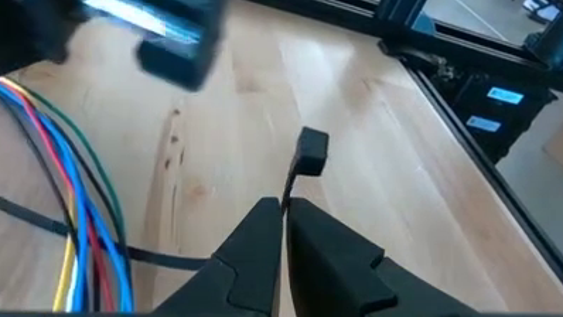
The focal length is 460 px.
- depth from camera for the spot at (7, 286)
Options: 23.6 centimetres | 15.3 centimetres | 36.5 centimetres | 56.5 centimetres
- 15.3 centimetres
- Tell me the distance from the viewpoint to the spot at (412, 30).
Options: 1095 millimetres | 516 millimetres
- 516 millimetres
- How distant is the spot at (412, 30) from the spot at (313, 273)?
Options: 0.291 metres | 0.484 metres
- 0.484 metres
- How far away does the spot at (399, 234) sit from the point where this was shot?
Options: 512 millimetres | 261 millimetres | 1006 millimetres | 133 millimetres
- 261 millimetres
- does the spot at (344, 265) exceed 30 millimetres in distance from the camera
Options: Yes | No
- Yes
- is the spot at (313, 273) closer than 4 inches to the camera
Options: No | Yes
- Yes
